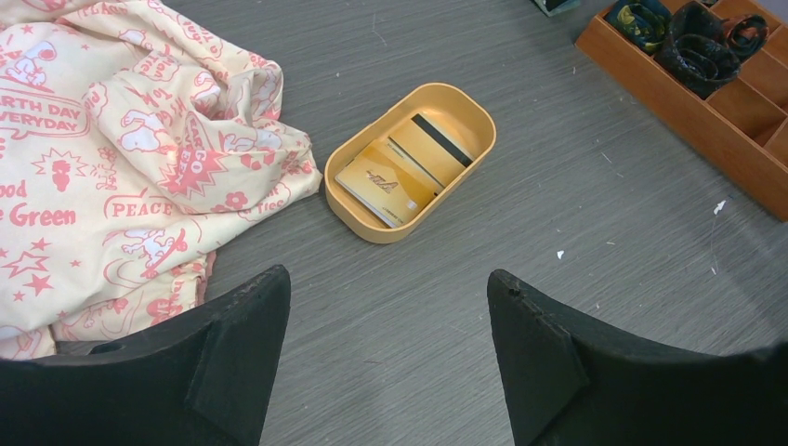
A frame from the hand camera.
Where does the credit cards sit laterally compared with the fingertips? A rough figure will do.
From here, 0.02 m to the right.

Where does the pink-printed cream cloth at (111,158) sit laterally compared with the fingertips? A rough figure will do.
Close to 0.24 m to the left.

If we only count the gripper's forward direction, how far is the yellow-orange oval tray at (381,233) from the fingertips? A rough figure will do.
0.15 m ahead.

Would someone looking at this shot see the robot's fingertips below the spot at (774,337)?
No.

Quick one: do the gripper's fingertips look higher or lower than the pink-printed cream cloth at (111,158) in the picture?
The gripper's fingertips are lower in the picture.

